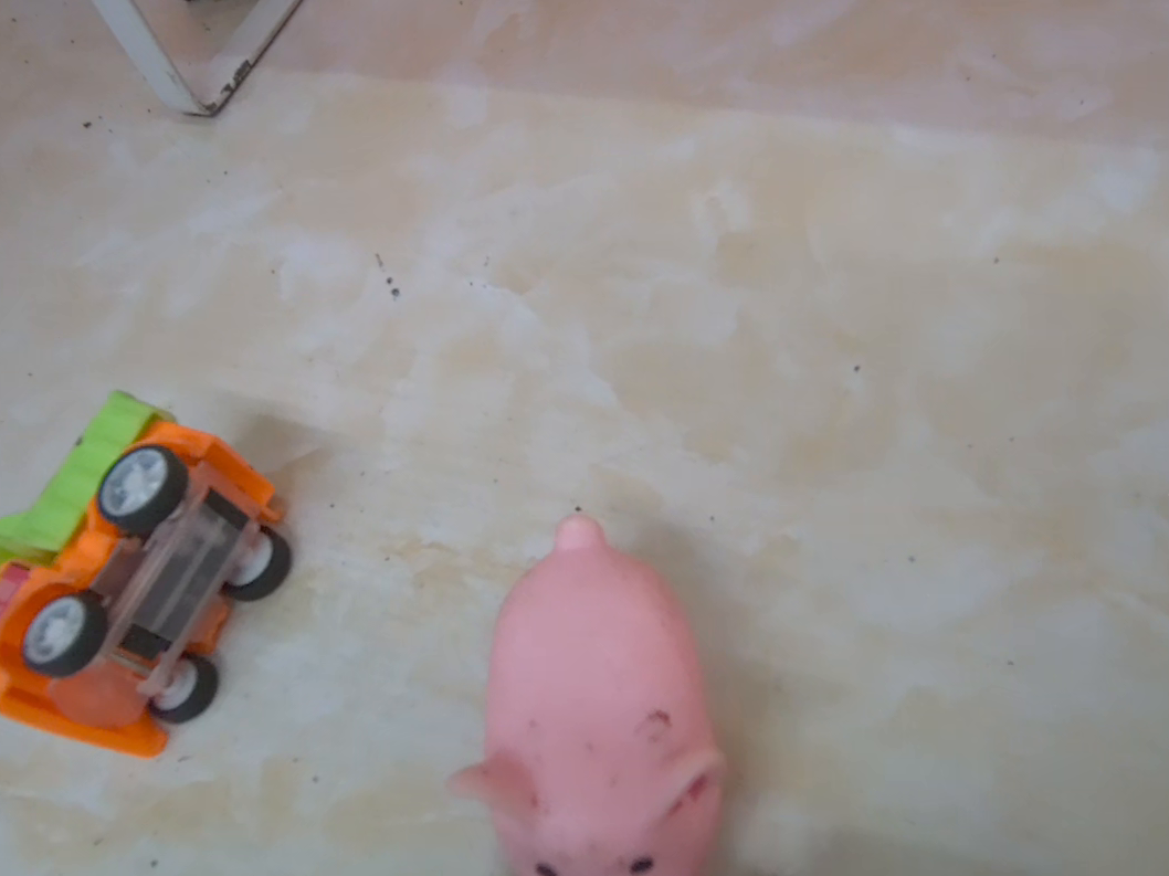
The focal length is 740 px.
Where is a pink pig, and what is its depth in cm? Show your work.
Pixel: (598, 773)
Edge pixels: (486, 700), (723, 771)
Apparent size = sqrt((723 - 486)**2 + (771 - 700)**2) = 247 px
True size ~ 3.1 cm
Distance = focal length * true size / apparent size = 740 * 3.1 / 247 = 9.3 cm
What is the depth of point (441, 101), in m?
0.19
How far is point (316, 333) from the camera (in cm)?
16.1
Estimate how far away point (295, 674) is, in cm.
12.7
